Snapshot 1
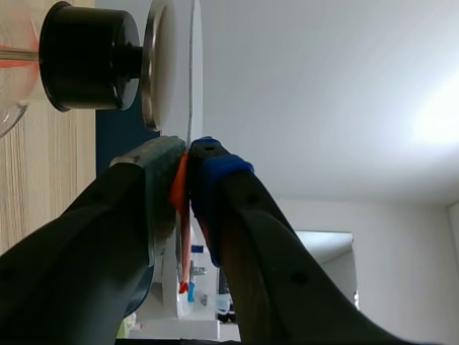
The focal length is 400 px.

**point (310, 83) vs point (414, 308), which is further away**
point (414, 308)

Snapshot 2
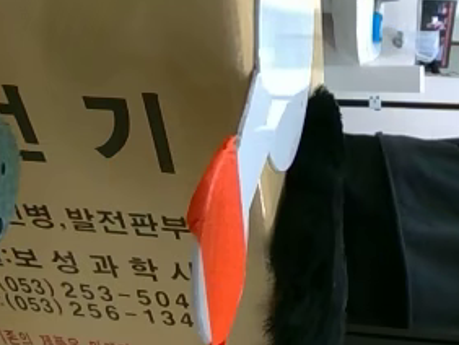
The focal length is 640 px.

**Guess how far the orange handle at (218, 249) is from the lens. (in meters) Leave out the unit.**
0.09

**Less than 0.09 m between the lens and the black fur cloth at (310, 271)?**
No

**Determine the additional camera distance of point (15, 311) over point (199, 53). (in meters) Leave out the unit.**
0.07

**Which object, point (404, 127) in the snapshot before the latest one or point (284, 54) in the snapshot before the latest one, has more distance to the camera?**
point (404, 127) in the snapshot before the latest one

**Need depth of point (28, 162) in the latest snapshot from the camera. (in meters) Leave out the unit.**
0.14

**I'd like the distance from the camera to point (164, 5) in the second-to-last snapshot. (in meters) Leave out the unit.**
0.13

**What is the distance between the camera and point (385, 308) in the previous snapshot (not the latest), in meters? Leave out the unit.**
2.42

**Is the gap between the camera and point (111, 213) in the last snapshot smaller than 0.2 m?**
Yes

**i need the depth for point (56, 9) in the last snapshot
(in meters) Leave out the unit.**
0.11

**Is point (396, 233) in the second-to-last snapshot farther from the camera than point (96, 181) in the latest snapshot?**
Yes

